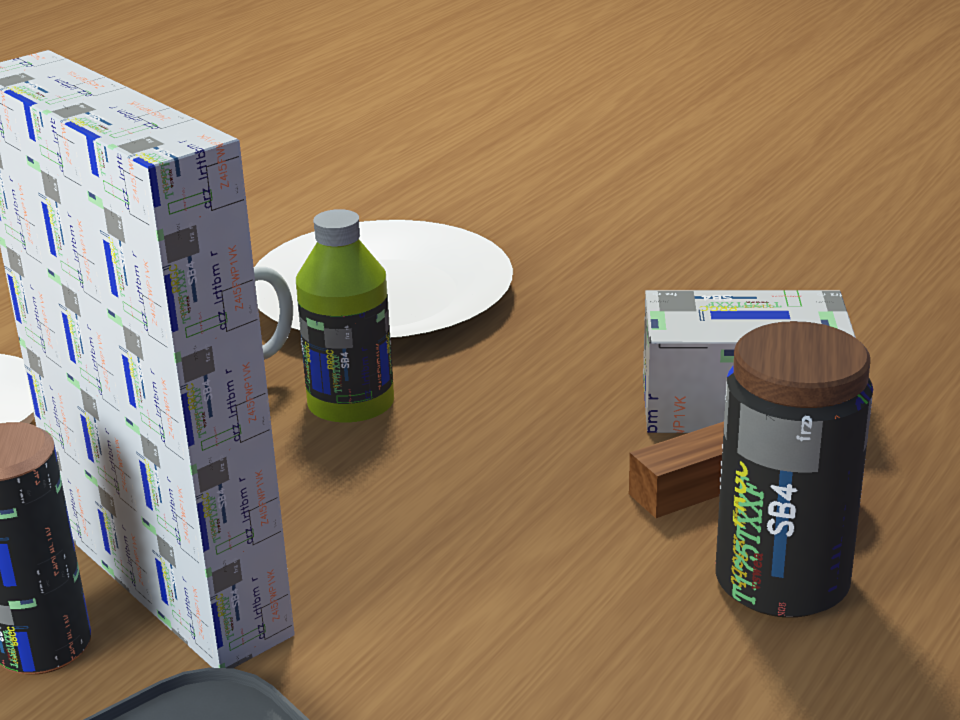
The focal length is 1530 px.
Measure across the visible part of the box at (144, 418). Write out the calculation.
Physical span ≈ 30.5 cm
Edges: (107, 78), (168, 627)
Span in pixels = √((168 - 107)² + (627 - 78)²) = 552 px
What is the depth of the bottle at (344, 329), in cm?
105.4
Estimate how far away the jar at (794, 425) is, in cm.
85.1
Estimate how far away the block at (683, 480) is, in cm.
94.0
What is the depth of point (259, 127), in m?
1.548
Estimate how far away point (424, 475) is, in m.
0.992
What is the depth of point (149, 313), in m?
0.735
